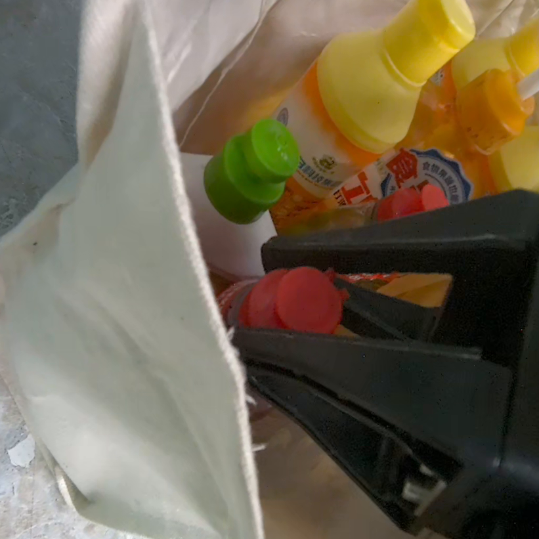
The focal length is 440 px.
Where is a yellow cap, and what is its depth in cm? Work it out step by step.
Position in the image: (429, 31)
Edge pixels: (405, 5), (452, 56)
Span in pixels = √((452 - 405)² + (56 - 5)²) = 69 px
Actual span ≈ 3.0 cm
Distance = focal length × actual span / span in pixels = 440 × 3.0 / 69 = 19.1 cm
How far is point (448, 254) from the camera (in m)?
0.13
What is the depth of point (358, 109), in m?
0.21
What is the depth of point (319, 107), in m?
0.23
